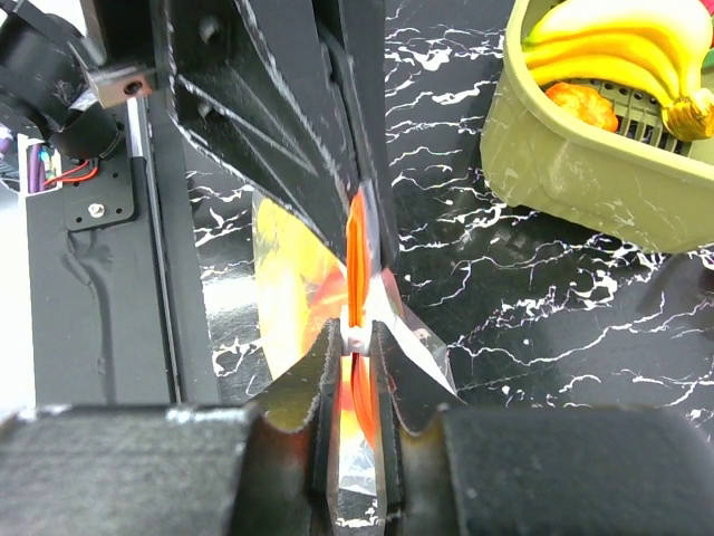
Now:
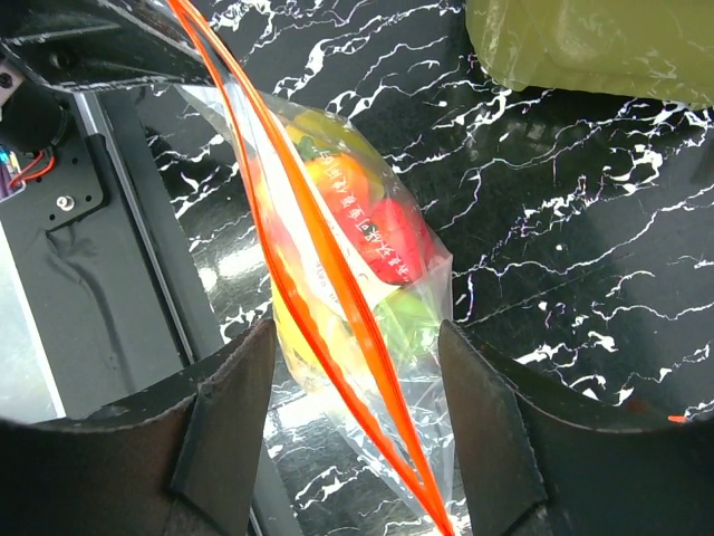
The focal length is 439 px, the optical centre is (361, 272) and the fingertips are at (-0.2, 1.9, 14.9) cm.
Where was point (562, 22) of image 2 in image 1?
[557, 164]
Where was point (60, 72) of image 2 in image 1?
[197, 121]
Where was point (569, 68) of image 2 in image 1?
[555, 199]
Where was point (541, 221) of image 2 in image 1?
[514, 316]
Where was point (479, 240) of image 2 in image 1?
[460, 322]
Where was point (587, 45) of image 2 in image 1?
[569, 184]
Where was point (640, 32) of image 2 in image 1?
[611, 185]
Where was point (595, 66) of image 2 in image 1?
[574, 202]
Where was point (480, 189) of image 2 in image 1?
[468, 279]
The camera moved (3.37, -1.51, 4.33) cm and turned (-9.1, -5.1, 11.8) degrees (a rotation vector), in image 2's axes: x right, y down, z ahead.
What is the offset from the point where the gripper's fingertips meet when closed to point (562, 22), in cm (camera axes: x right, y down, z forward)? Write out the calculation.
In image 1: (557, 164)
Lens distortion: small
Corrected for the turn = (557, 164) rotated by (9.1, 5.1, -11.8) degrees = (583, 33)
Parallax in x = 583 - 562 = 21 px
Pixels from centre = 583 - 361 = 222 px
Depth = (focal length * move right - pixels from centre * move ahead) / parallax = (439 * 3.37 - 222 * 4.33) / 21 = (1479.43 - 961.26) / 21 = 518.17 / 21 = 24.7 cm
Right of the camera ~ 11.5 cm
Down from the camera ~ -14.3 cm
From the fingertips = (right, down, depth) - fingertips = (11.5, -14.3, 24.7) - (-0.2, 1.9, 14.9) = (11.7, -16.2, 9.8) cm
Would the fingertips close on that exact spot? no
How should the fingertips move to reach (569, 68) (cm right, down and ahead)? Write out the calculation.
In image 1: (555, 199)
Lens distortion: small, but the parallax is too slight for a reliable depth
Depth ~ 30.4 cm
Right of the camera ~ 14.6 cm
Down from the camera ~ -14.3 cm
From the fingertips = (right, down, depth) - fingertips = (14.6, -14.3, 30.4) - (-0.2, 1.9, 14.9) = (14.8, -16.2, 15.5) cm
Would the fingertips close on that exact spot? no
